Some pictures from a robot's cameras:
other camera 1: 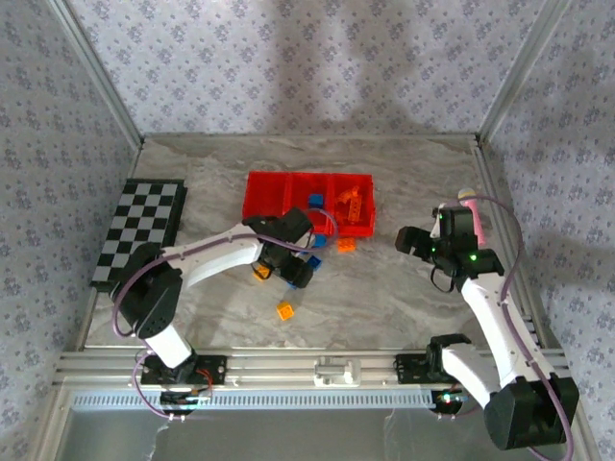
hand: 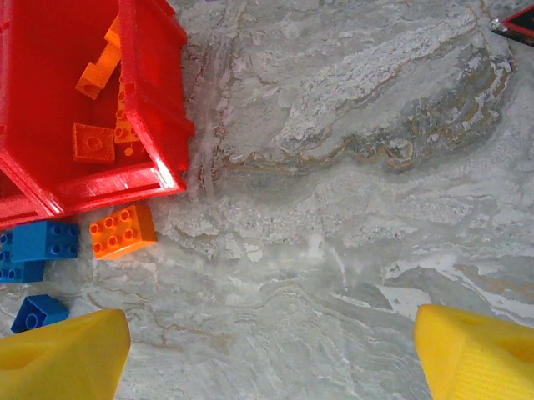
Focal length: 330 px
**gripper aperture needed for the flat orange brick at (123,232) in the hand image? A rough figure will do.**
~4 cm.

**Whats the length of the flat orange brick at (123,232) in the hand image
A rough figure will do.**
~5 cm.

